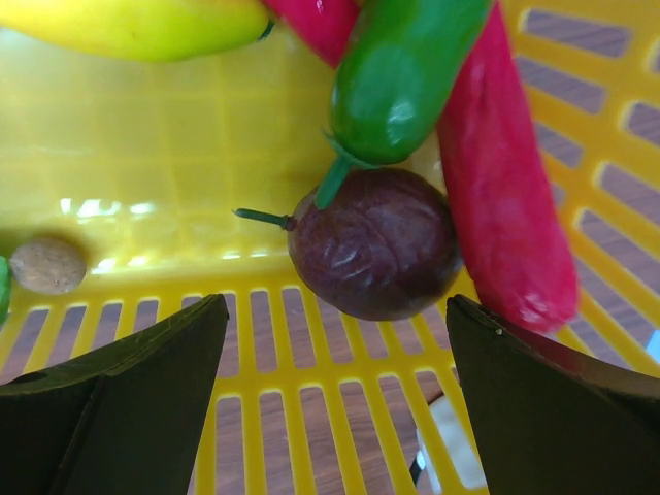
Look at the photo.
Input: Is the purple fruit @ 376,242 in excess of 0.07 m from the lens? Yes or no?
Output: yes
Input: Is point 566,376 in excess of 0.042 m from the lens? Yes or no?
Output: yes
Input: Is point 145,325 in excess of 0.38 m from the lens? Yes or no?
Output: no
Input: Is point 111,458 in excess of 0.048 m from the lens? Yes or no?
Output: yes
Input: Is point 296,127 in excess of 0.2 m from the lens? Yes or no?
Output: no
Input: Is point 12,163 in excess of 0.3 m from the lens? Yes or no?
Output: no
